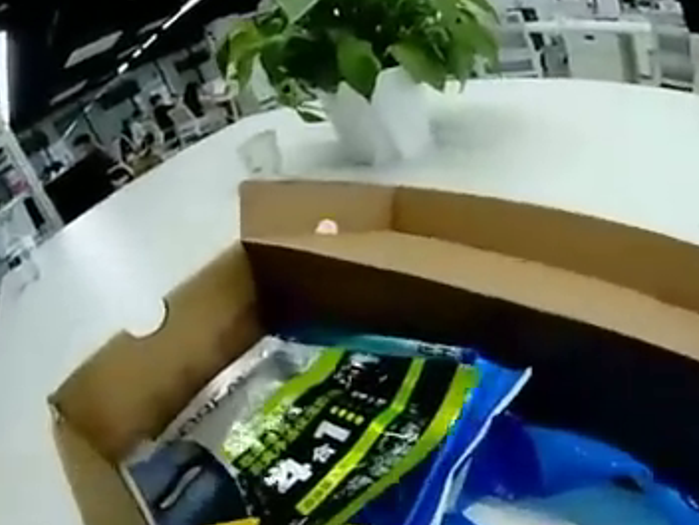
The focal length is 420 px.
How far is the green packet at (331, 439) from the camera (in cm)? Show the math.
Physical size ≈ 8.5 cm
Endpoints: (252, 505), (430, 358)
Apparent size = √((430 − 252)² + (505 − 358)²) = 231 px
Distance from the camera = focal length × physical size ÷ apparent size = 420 × 8.5 ÷ 231 = 15.5 cm
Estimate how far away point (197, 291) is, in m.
0.24
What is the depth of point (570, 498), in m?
0.10
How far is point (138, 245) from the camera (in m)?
0.69
